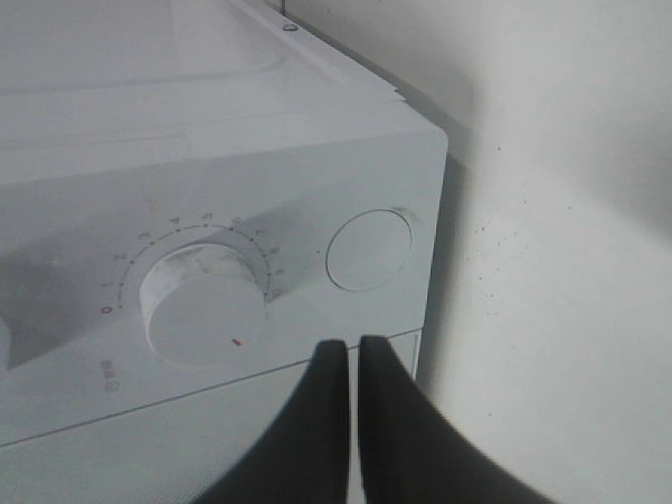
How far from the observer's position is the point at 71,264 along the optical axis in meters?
0.165

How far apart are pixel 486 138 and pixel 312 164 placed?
65 mm

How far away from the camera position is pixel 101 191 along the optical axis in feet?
0.517

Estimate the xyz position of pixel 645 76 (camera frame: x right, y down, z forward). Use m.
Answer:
(0.076, -0.043, 0.136)

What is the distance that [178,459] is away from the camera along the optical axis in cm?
22.4

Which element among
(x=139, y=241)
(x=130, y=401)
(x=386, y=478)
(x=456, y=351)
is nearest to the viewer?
(x=386, y=478)

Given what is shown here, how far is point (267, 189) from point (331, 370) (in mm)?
88

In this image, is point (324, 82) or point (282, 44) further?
point (282, 44)

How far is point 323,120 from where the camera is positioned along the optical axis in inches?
7.65

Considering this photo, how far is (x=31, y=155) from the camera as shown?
15.3cm

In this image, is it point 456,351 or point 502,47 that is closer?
point 502,47

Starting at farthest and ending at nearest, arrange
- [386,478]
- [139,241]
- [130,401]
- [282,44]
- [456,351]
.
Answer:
1. [282,44]
2. [456,351]
3. [130,401]
4. [139,241]
5. [386,478]

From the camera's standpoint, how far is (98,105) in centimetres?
18.9

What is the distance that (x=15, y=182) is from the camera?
0.149 meters

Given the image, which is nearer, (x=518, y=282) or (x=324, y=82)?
(x=518, y=282)

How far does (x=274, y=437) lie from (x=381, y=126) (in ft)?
0.438

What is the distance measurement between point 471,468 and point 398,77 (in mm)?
208

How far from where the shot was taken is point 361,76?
24.5 cm

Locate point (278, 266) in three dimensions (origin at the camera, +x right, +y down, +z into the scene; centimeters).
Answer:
(-2.0, 0.5, 19.2)

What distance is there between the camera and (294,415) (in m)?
0.086

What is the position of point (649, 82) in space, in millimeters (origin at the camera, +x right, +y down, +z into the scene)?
(76, -41, 135)

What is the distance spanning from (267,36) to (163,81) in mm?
103

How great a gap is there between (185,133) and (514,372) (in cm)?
13.7
